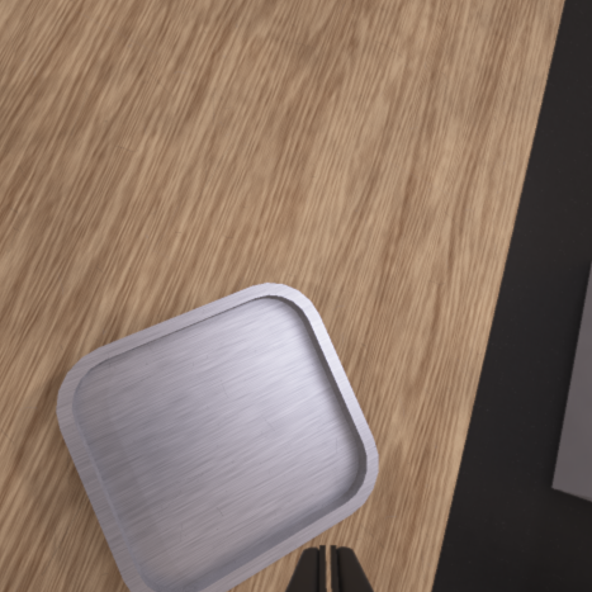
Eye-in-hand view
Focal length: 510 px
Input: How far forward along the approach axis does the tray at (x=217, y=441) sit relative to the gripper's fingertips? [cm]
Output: Around 16.0 centimeters to go.
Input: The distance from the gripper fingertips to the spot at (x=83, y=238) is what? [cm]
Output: Distance is 22.5 centimeters.
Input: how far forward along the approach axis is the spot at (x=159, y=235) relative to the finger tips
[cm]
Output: About 18.2 centimeters.
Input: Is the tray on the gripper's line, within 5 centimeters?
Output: no
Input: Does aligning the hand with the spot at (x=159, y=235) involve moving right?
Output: no
